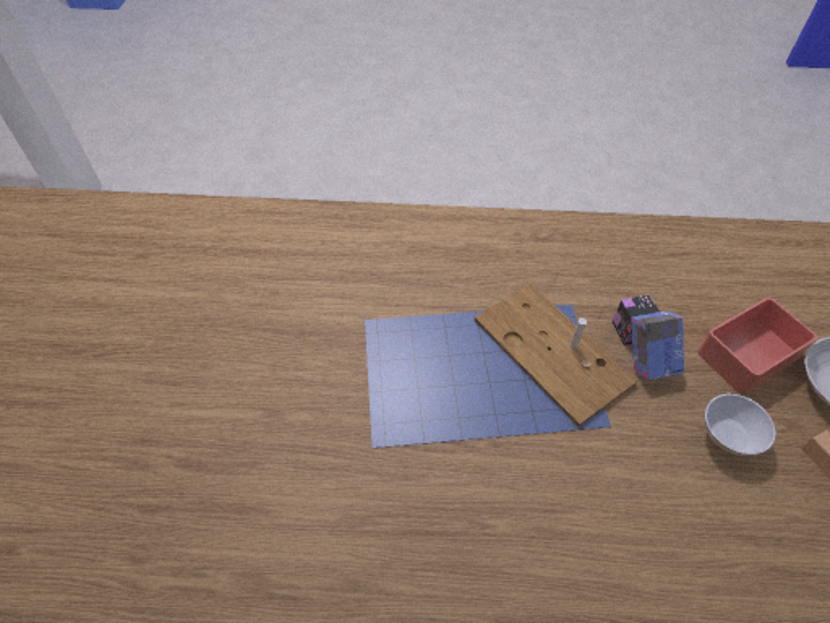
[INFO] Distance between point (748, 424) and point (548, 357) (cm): 27
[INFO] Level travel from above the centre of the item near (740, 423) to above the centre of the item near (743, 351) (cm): 15
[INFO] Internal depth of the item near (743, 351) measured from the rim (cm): 5
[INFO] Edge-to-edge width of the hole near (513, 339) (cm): 3
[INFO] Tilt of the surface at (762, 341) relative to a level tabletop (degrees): 0
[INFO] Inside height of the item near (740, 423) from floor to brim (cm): 3
